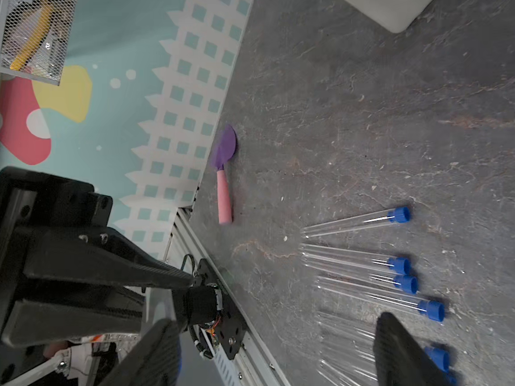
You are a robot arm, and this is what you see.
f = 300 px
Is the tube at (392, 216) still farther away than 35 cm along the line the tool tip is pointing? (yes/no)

no

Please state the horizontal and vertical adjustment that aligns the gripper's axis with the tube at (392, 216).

Go 12.8 cm right and 9.6 cm down.

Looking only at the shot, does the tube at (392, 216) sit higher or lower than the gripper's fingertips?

The tube at (392, 216) is higher in the shot.

